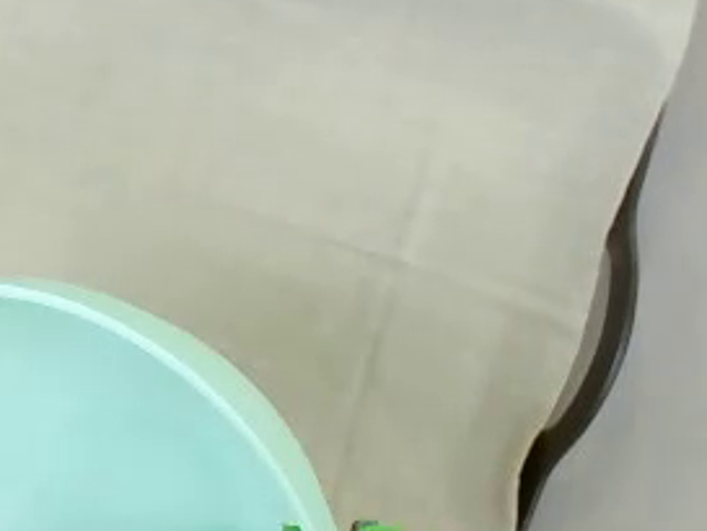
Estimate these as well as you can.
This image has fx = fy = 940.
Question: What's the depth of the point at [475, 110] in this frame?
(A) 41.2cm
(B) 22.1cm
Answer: A

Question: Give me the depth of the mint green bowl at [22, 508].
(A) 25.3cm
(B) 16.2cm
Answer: B

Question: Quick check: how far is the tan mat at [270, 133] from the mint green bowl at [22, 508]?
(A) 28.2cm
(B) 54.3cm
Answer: A

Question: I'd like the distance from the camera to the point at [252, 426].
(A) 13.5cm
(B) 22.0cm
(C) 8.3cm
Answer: A

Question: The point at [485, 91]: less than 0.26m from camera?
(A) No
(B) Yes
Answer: A

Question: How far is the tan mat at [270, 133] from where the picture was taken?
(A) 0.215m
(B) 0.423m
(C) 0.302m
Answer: B

